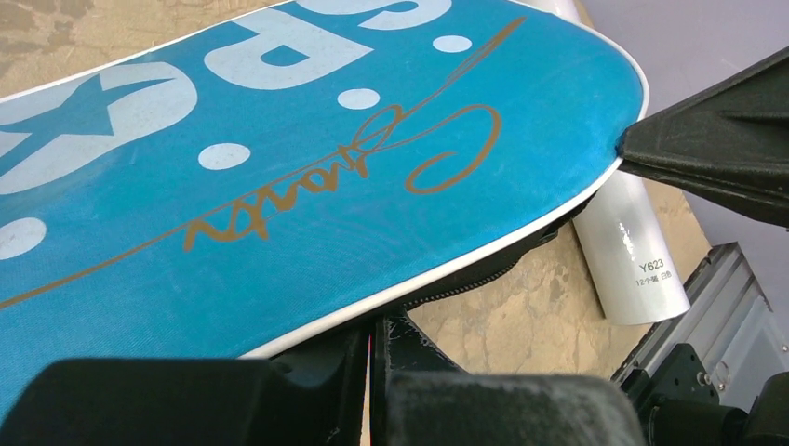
Query: Because of the blue cover at (253, 174), which side of the frame is the safe lane, right or left?
Result: Right
Query: If this photo were flipped horizontally, which side would the blue cover at (253, 174) be on, left or right?
Result: Right
